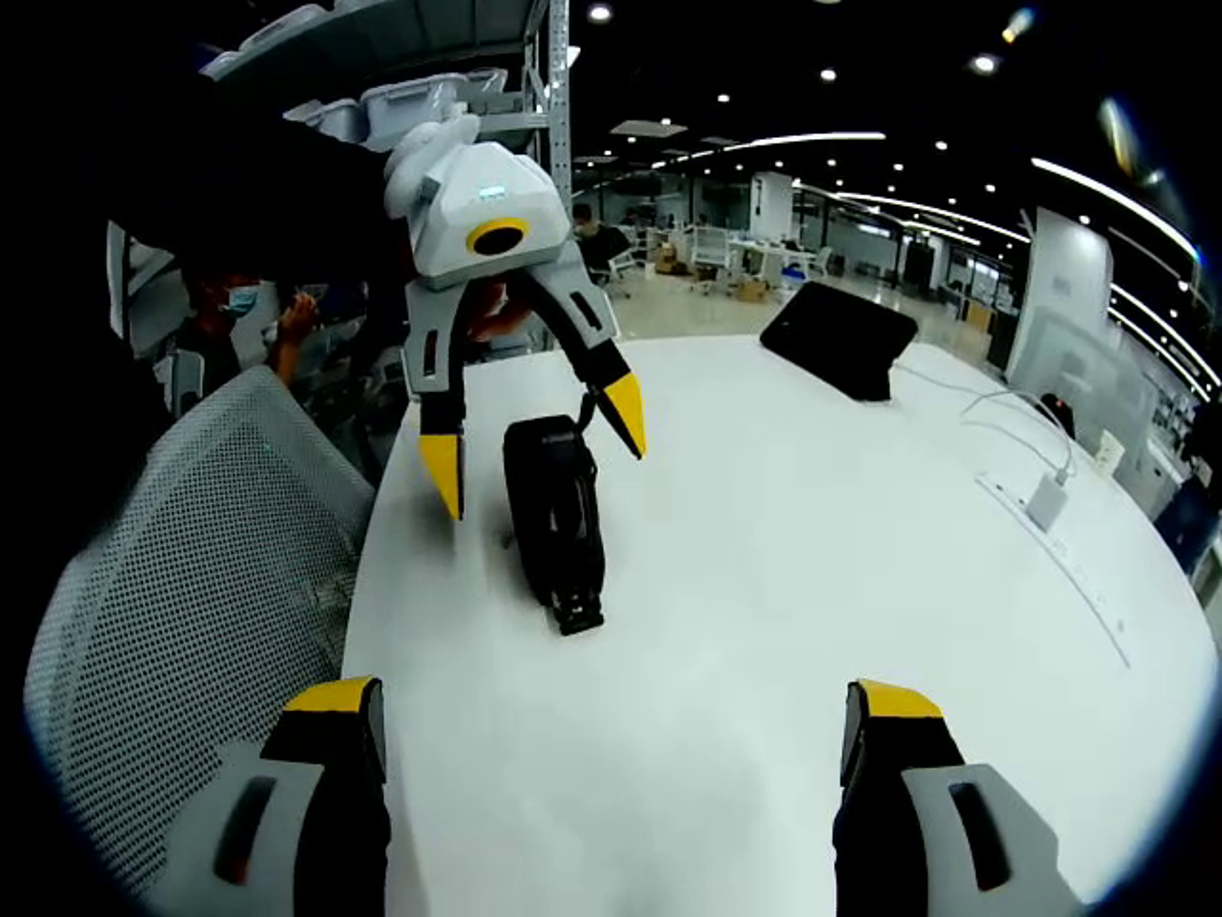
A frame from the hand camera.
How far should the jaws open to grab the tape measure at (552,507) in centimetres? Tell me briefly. roughly 4.5 cm
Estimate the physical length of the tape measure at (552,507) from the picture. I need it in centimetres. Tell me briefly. That's around 11.5 cm.
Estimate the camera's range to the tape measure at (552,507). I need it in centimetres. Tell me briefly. Roughly 19.8 cm.
